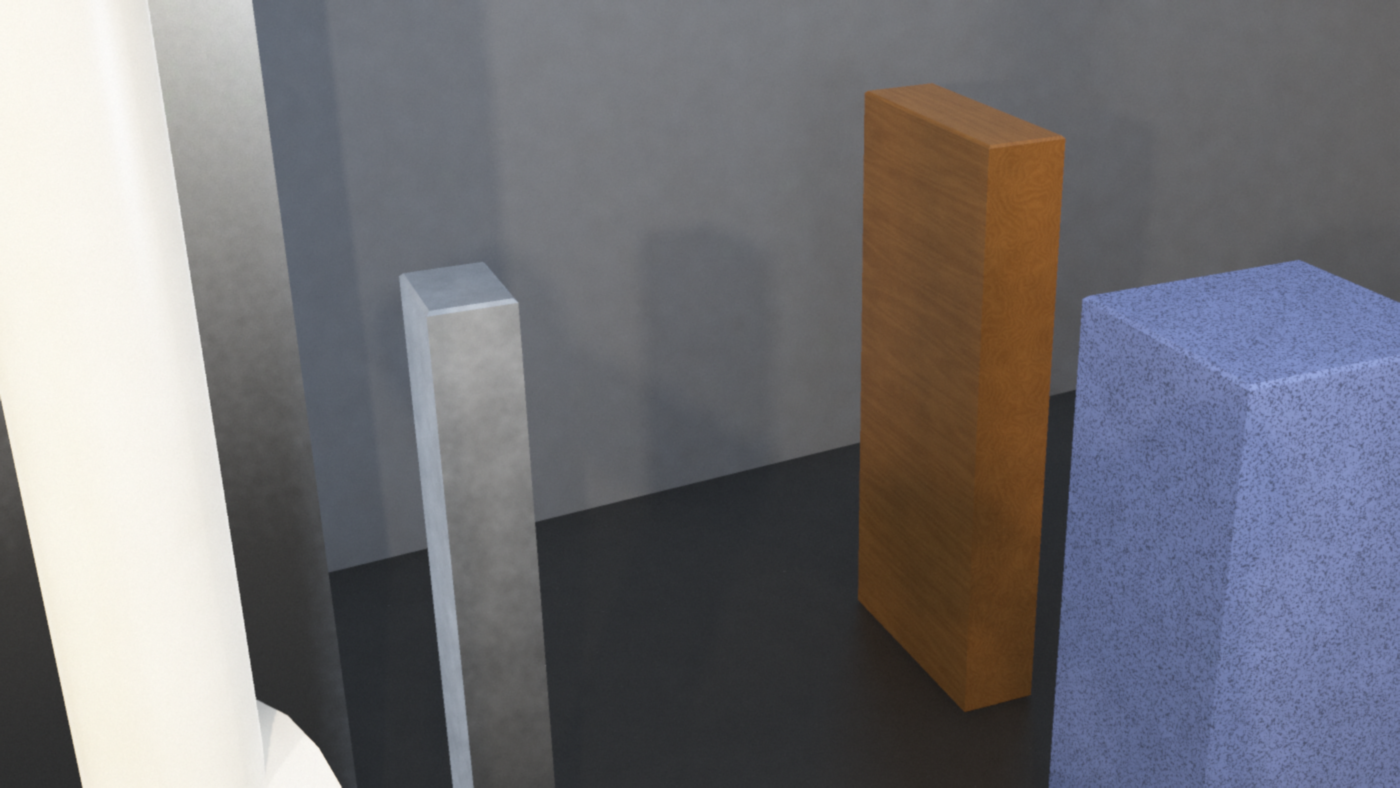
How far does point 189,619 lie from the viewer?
58.8cm

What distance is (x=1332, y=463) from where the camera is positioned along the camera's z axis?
1.449m

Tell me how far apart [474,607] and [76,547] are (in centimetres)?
118.0

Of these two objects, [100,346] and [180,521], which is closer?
[100,346]

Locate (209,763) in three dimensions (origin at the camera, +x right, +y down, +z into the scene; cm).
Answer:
(-18.4, 13.8, 61.2)

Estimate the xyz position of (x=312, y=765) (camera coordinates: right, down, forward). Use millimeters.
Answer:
(-156, 150, 660)

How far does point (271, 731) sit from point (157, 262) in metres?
0.217

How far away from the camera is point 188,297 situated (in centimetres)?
56.4

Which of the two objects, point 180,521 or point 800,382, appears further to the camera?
point 800,382

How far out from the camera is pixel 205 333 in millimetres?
1803

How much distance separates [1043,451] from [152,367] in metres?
2.078

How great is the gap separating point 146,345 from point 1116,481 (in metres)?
1.209

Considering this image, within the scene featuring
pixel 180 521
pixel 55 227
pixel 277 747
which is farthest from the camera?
pixel 277 747

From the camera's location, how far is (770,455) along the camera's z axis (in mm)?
3501

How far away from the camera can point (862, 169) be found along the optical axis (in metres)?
3.354

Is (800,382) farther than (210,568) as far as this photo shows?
Yes

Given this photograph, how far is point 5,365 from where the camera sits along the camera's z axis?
21.51 inches

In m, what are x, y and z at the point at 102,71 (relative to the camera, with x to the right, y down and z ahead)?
(-0.187, -0.101, 0.511)

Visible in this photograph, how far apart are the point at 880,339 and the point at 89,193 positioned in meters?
2.236

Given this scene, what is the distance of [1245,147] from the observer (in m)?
3.810

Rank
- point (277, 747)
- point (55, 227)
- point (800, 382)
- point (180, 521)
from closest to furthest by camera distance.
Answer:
1. point (55, 227)
2. point (180, 521)
3. point (277, 747)
4. point (800, 382)

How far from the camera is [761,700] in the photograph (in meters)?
2.690

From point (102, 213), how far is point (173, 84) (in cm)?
125.3
